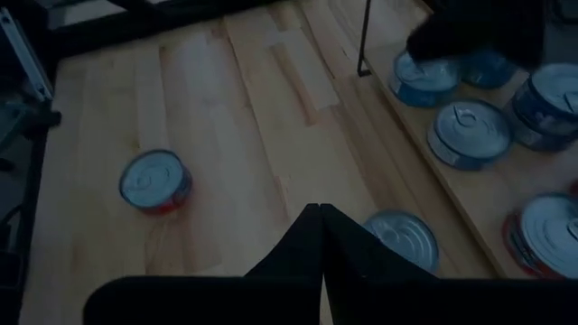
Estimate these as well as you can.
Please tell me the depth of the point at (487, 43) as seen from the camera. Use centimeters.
20.2 cm.
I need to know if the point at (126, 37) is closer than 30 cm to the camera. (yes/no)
No.
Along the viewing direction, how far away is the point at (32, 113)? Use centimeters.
49.1 cm.
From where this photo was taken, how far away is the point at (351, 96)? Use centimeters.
46.8 cm.
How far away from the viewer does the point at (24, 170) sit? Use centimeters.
44.3 cm.
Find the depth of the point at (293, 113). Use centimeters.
45.9 cm.
